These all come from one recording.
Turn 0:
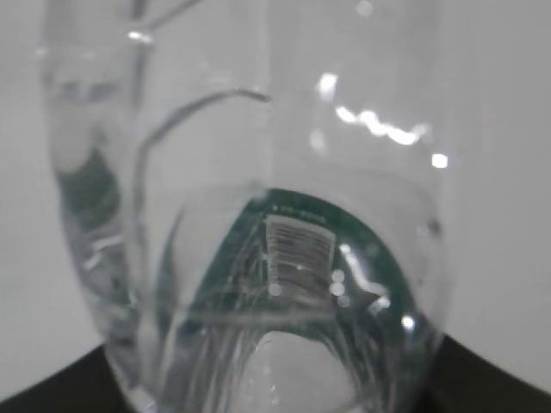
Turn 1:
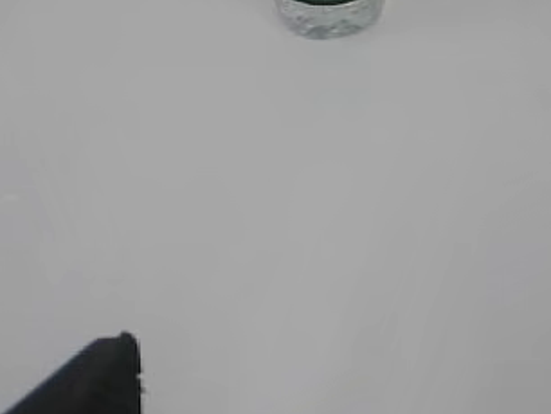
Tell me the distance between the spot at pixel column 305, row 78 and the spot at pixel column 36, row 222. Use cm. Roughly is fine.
15
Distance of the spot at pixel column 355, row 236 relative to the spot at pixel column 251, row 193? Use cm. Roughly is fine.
6
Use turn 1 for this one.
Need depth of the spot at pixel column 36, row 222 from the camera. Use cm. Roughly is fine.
42
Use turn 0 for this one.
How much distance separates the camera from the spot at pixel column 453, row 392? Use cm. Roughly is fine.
6
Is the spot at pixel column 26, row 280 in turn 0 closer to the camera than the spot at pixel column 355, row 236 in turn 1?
yes
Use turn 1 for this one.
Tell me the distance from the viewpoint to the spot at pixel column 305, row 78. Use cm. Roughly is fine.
47
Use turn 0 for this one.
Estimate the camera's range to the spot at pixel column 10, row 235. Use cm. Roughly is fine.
20
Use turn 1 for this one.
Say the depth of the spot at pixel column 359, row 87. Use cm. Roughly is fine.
46
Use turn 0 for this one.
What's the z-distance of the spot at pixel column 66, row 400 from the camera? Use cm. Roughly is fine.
6
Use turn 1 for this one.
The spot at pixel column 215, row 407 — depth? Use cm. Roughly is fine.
36
